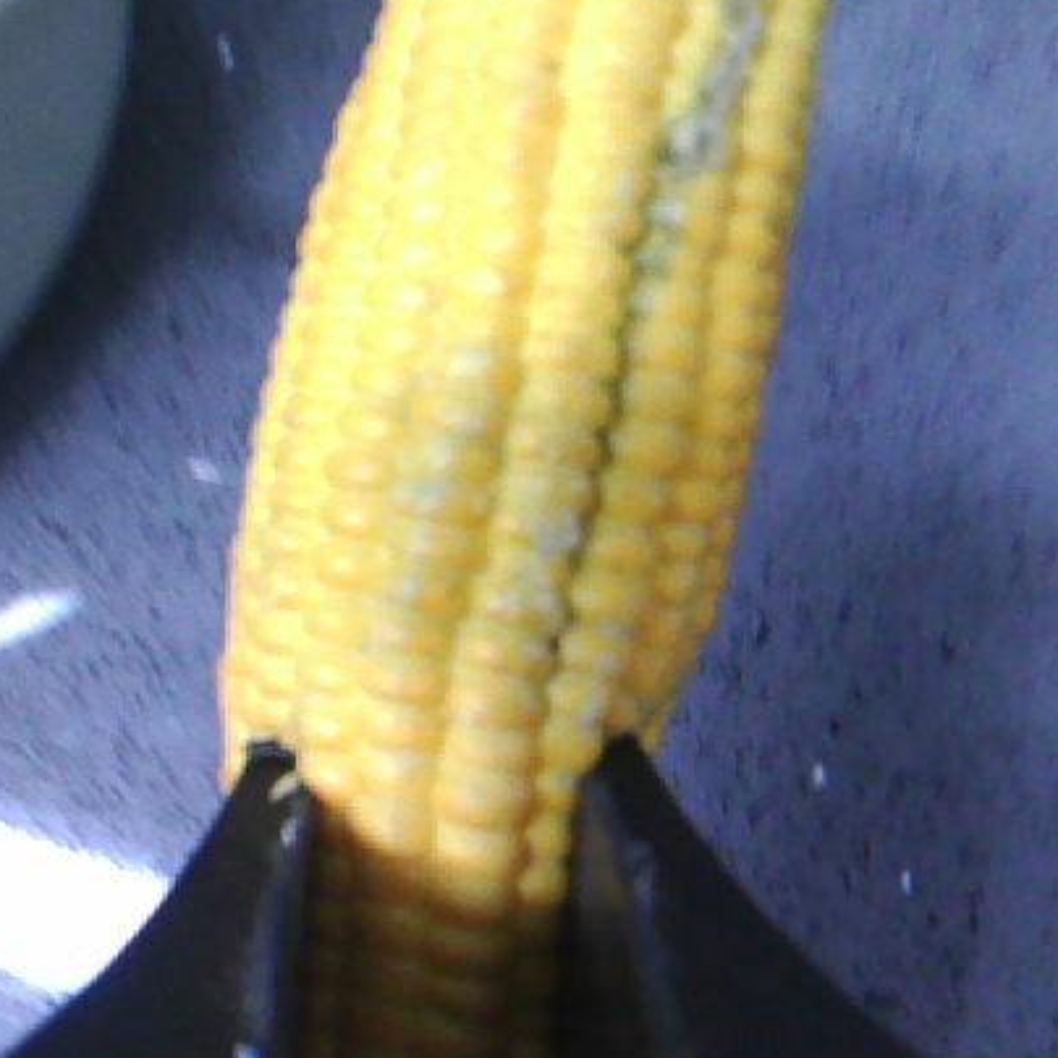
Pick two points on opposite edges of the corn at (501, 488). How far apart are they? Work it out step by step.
Actual span ≈ 4.0 cm
Edges: (258, 437), (732, 537)
Apparent span = sqrt((732 - 258)^2 + (537 - 437)^2) = 484 px
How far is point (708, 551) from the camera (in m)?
0.102
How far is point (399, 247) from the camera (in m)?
0.097
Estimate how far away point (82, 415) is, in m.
0.275
